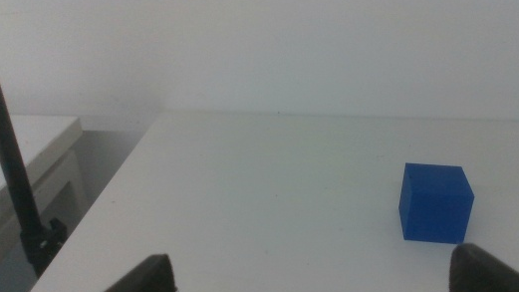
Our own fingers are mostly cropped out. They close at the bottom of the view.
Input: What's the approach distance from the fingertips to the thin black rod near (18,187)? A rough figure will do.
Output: about 26 centimeters
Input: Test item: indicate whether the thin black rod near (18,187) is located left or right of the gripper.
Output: left
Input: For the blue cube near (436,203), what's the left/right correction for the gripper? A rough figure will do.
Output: right by 11 centimeters
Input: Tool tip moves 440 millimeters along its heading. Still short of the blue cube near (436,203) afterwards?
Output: no
